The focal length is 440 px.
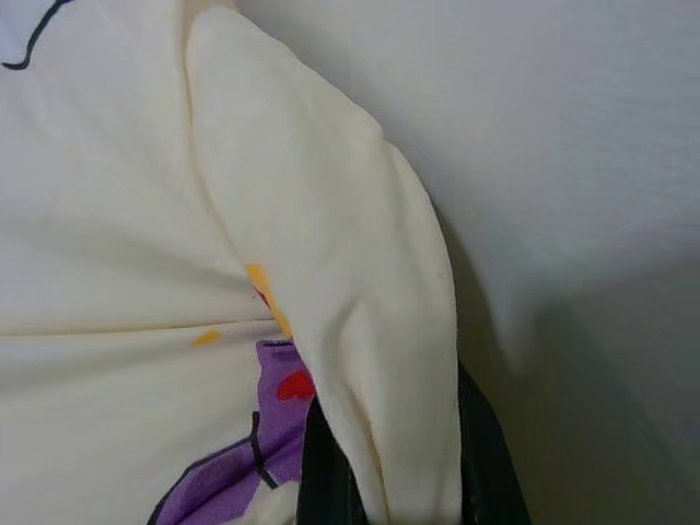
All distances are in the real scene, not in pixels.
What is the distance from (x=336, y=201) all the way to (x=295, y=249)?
0.038ft

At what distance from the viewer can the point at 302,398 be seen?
103mm

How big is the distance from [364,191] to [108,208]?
8.9 centimetres

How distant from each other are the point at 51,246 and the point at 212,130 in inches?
2.82

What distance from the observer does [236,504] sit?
0.307ft

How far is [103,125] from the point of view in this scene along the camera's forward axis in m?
0.136

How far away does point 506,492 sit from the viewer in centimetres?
6.4

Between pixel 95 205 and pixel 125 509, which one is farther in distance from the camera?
pixel 95 205

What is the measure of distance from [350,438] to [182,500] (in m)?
0.061

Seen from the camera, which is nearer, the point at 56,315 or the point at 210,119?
the point at 210,119

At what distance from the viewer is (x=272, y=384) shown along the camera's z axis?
10.8cm

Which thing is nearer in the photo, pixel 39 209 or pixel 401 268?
pixel 401 268

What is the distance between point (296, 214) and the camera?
0.270ft

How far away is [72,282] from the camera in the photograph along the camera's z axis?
133 mm

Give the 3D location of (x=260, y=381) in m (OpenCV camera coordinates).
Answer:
(-0.022, 0.031, 0.111)

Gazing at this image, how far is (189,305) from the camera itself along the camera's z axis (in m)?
0.123

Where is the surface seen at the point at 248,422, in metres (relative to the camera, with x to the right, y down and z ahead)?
(-0.025, 0.041, 0.109)

